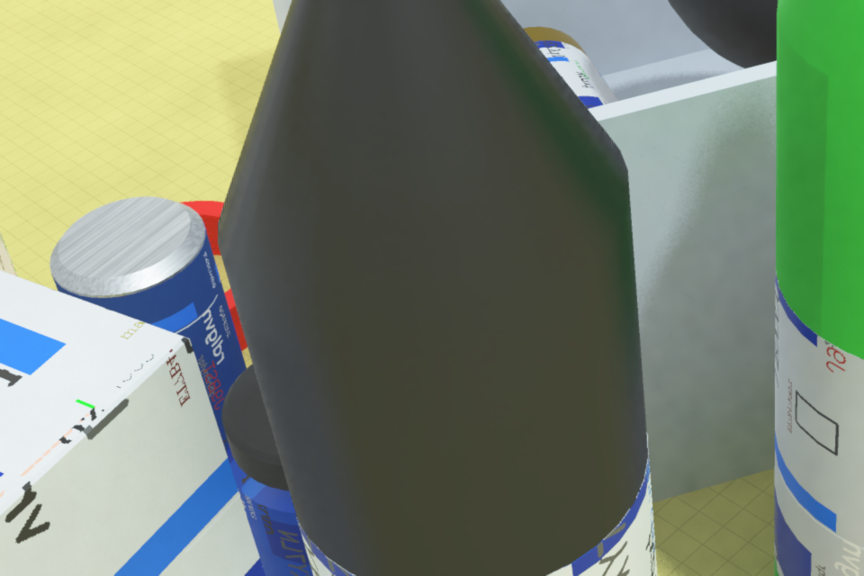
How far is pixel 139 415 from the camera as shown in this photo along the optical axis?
0.310 m

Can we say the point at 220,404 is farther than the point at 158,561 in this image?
Yes

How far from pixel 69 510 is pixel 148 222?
0.211 metres

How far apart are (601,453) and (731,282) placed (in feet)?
0.617

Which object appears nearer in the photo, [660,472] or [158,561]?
[158,561]

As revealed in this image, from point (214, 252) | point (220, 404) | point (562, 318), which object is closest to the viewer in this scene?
point (562, 318)

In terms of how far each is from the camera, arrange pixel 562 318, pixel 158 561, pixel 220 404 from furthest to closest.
pixel 220 404
pixel 158 561
pixel 562 318

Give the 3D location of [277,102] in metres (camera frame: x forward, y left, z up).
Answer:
(0.285, 0.030, 0.036)

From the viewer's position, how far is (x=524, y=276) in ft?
0.921

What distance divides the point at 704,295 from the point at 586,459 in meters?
0.190

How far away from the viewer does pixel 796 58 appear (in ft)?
1.110

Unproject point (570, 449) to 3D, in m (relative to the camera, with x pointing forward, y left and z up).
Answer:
(0.310, -0.029, -0.034)

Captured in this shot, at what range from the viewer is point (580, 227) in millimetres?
288

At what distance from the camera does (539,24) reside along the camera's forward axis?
755 mm

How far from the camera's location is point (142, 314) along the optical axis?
48.2 centimetres

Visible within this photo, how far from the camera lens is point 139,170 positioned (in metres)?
0.779

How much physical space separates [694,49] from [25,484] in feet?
1.866

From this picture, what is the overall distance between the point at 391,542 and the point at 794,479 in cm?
15.1

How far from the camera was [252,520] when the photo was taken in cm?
47.1

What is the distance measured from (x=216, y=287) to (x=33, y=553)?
21.7 centimetres

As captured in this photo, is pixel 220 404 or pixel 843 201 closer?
pixel 843 201

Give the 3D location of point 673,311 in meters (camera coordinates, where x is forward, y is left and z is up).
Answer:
(0.494, -0.081, -0.008)

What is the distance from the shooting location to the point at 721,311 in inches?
19.64
